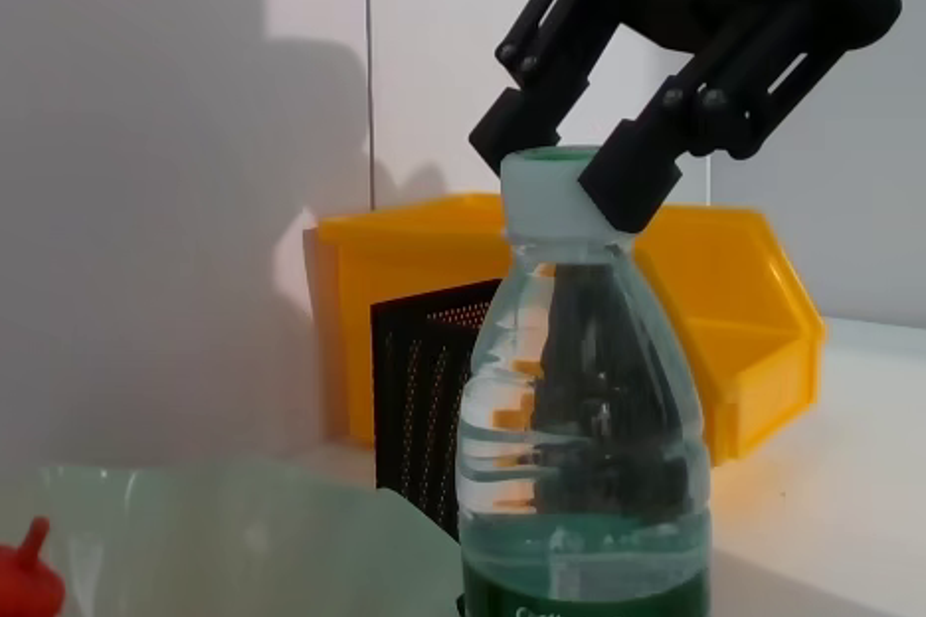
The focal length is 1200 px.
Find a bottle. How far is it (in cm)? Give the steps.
Pixel: (580, 449)
Edges: (462, 402), (697, 402)
Span in the image = 697 - 462 = 235 px
Actual span: about 5.4 cm
Distance = focal length * actual span / span in the image = 1200 * 5.4 / 235 = 27.6 cm
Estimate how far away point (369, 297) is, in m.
0.61
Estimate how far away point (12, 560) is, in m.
0.31
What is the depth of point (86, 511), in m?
0.42
